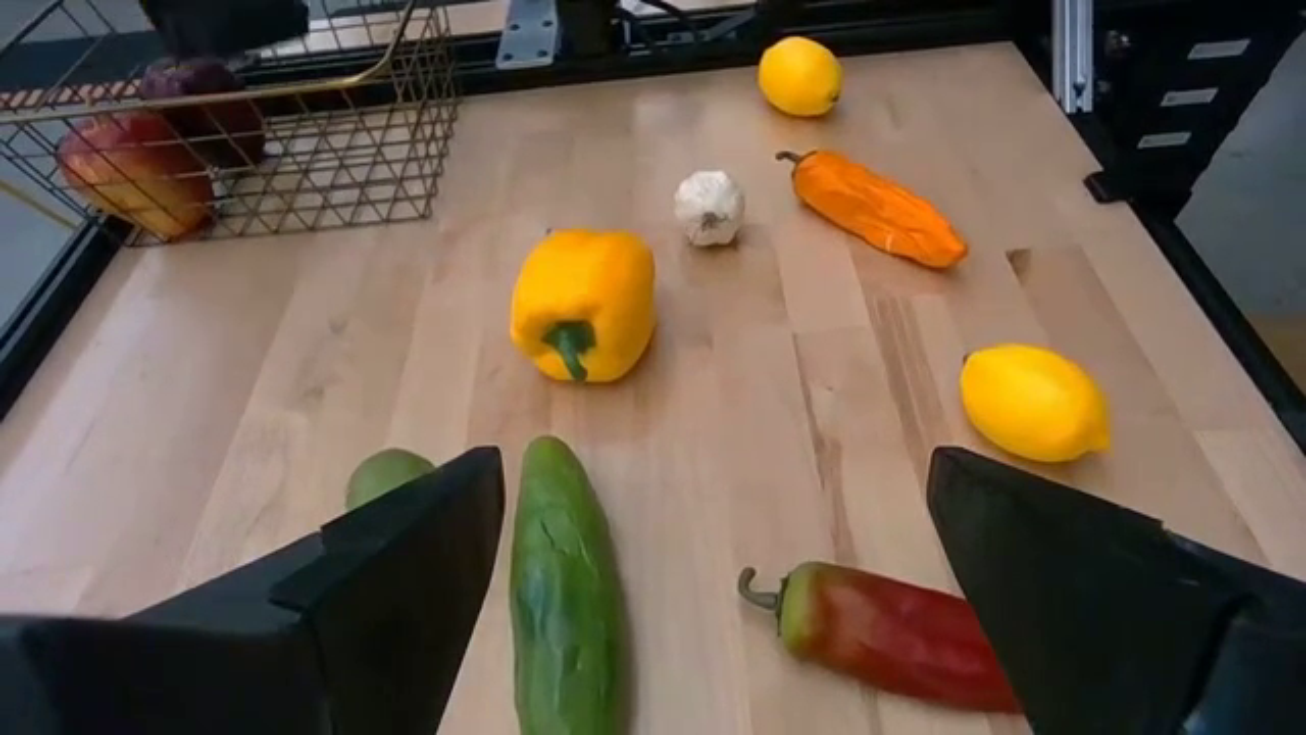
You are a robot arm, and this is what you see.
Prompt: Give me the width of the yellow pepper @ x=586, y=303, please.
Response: 7.5 centimetres

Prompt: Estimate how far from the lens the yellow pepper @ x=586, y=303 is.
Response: 33.0 centimetres

